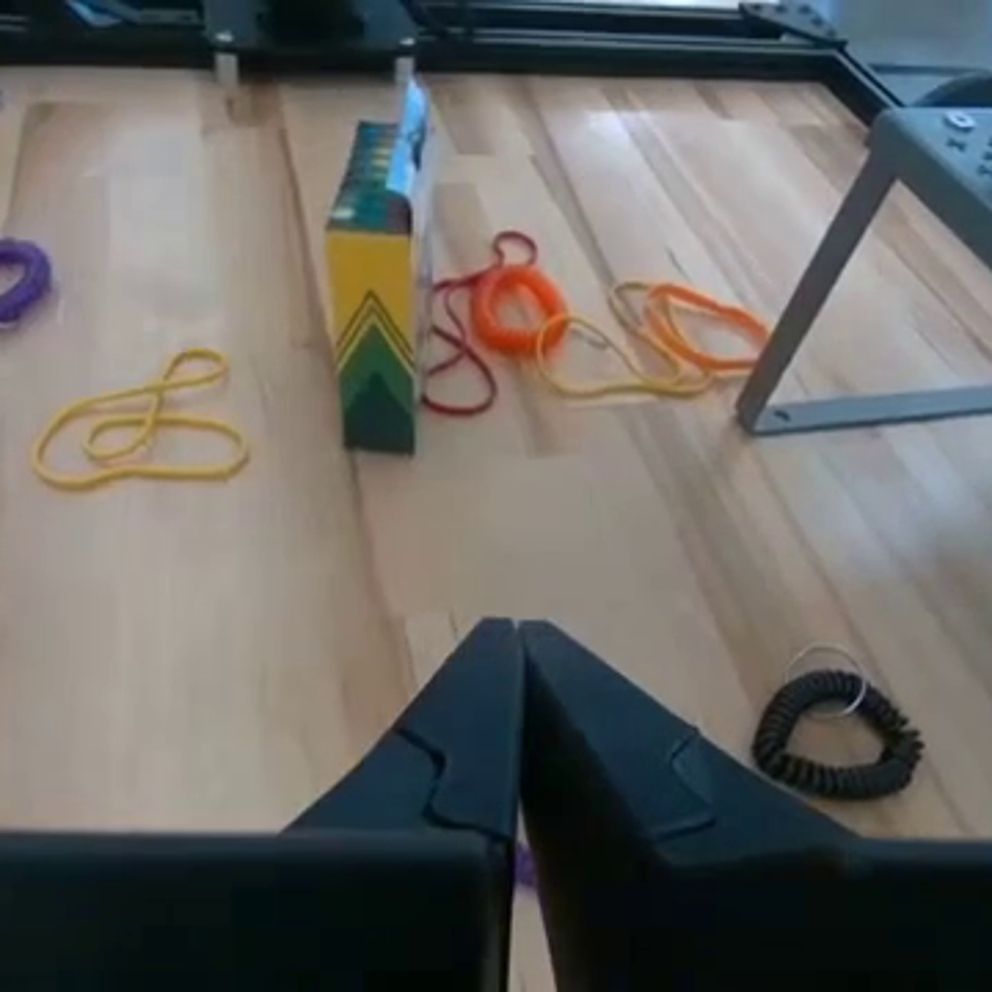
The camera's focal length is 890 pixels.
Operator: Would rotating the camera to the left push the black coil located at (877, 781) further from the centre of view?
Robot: yes
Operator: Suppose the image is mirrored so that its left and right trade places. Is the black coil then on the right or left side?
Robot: left
